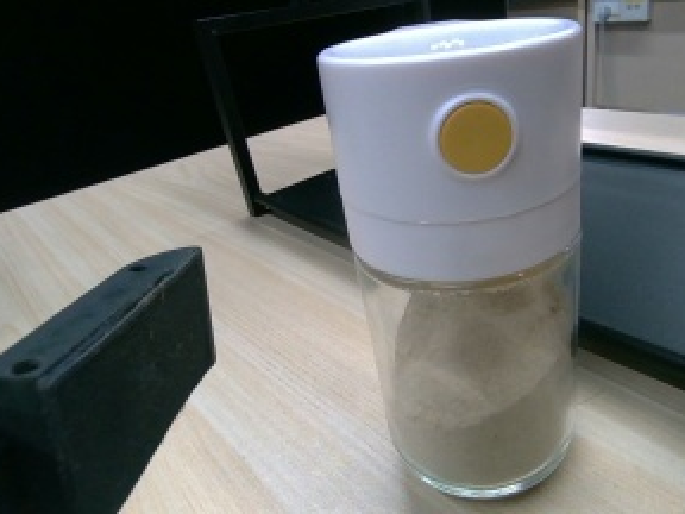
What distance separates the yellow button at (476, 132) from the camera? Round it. 11 cm
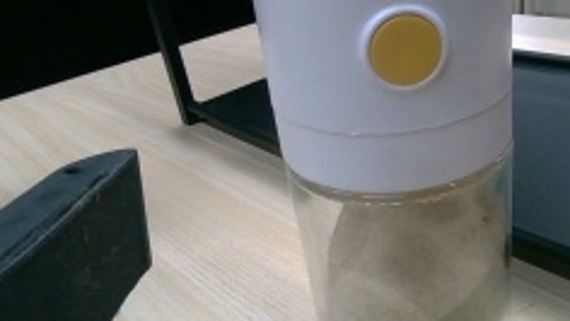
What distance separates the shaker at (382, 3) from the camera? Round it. 11 cm
